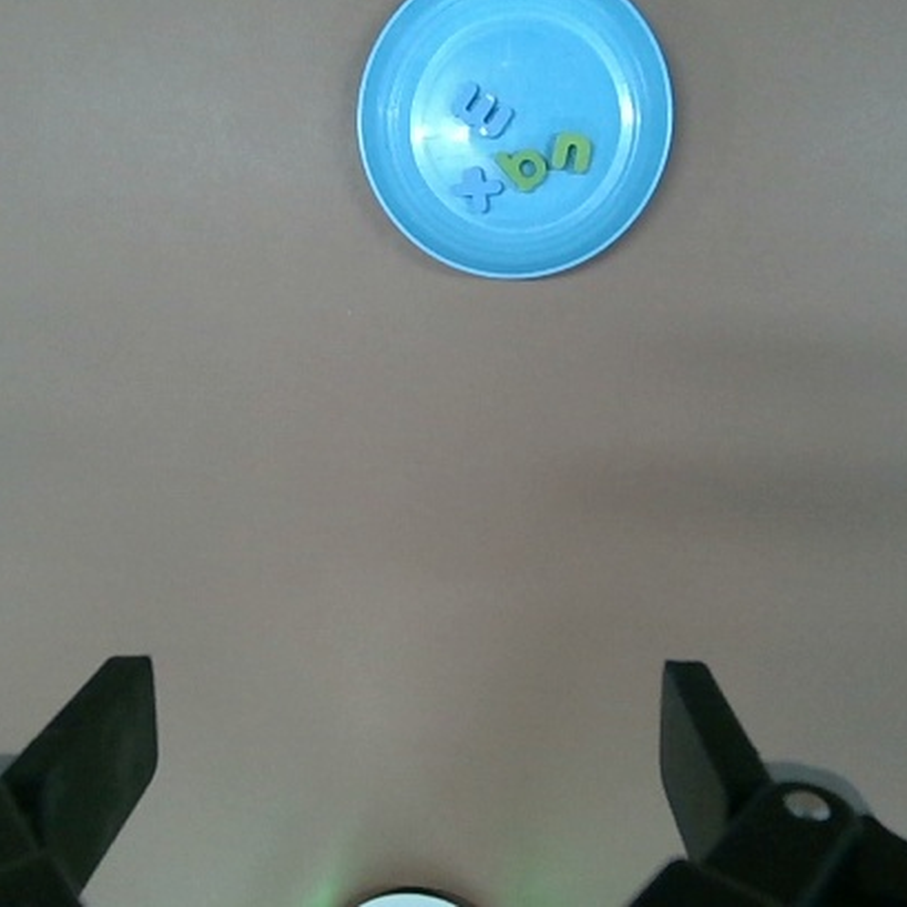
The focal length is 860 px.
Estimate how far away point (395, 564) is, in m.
0.632
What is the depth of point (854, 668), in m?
0.621
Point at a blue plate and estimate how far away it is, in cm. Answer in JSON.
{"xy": [515, 85], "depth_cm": 55.9}
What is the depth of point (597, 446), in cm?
60.5
